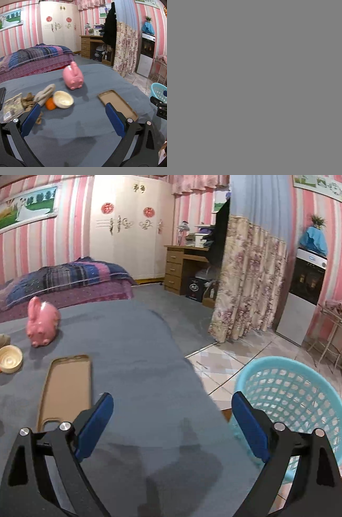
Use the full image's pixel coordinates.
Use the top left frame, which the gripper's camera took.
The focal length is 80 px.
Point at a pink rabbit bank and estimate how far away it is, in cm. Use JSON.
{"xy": [73, 78], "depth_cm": 26.9}
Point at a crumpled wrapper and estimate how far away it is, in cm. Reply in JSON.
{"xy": [13, 106], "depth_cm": 18.8}
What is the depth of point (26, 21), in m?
1.836
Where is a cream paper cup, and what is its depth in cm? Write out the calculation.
Position in the image: (63, 99)
Endpoints: (53, 93), (71, 105)
Size in the image = √((71 − 53)² + (105 − 93)²) = 22 px
Real size ≈ 6.1 cm
Depth = focal length × real size / size in the image = 80 × 6.1 / 22 = 22.2 cm
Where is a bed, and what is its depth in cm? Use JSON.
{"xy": [21, 61], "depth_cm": 87.5}
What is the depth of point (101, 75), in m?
0.374
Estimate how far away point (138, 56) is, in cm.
136.7
